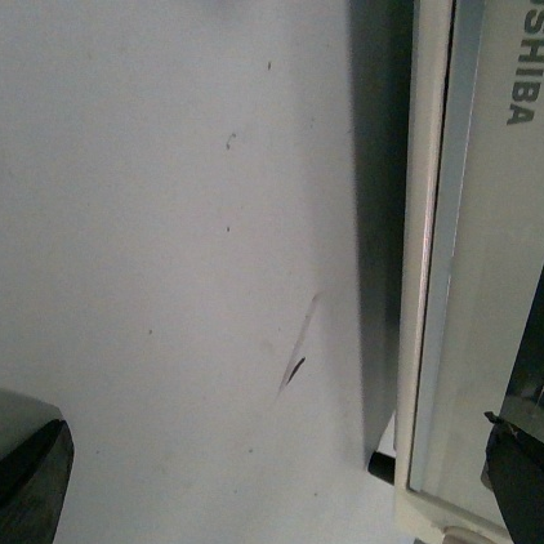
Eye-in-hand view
The gripper must shift which way to line up with the oven at 480,258, left or right?
=> right
With 6.3 in more along my pointing direction, would I still be short of the oven at 480,258?
=> nope
